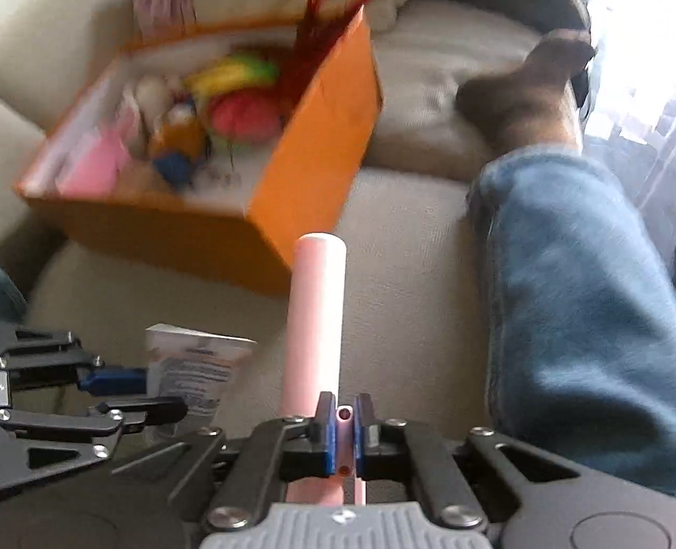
Tell me if the spot at pixel <393, 301> is beyond 54 centimetres from the camera. Answer yes or no.
=> No.
What's the camera's distance to the spot at pixel <244, 197> in centimetres?
=> 33.8 centimetres.
Which has the larger depth value, the spot at pixel <45, 338> or the spot at pixel <99, 317>?
=> The spot at pixel <99, 317>.
